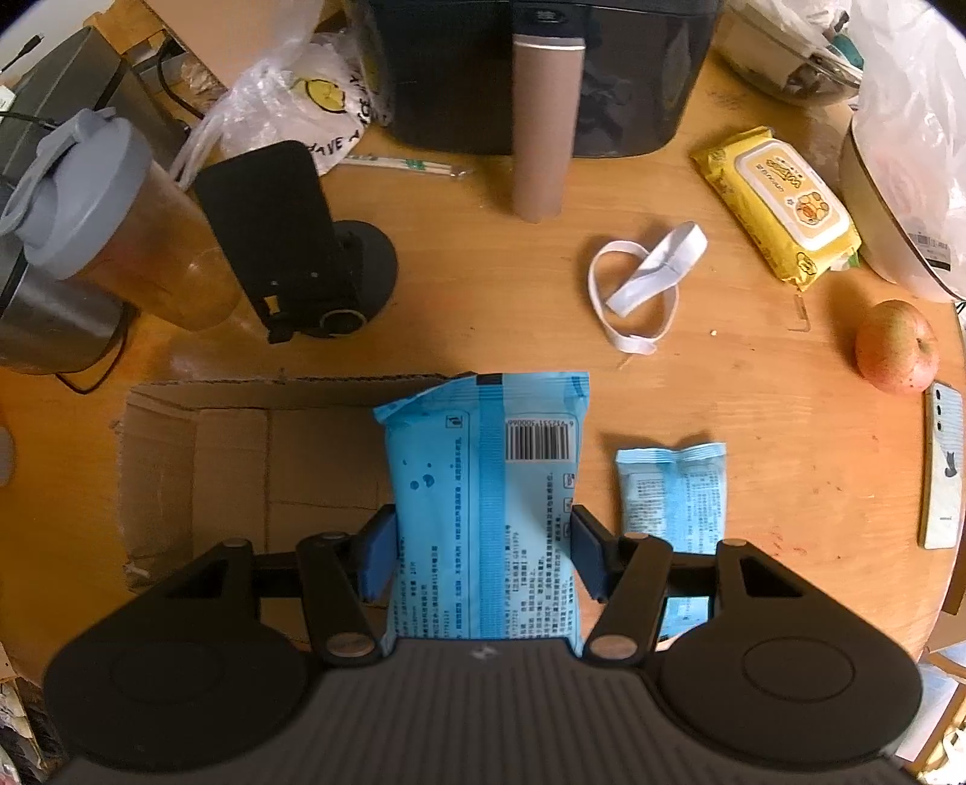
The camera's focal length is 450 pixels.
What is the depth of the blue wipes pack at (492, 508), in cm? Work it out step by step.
Physical span ≈ 4.9 cm
Endpoints: (396, 506), (569, 511)
Span in the image = sqrt((569 - 396)^2 + (511 - 506)^2) = 173 px
Distance = focal length * physical span / span in the image = 450 * 4.9 / 173 = 12.7 cm
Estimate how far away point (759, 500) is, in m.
0.26
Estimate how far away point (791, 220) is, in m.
0.25
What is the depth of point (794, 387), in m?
0.27
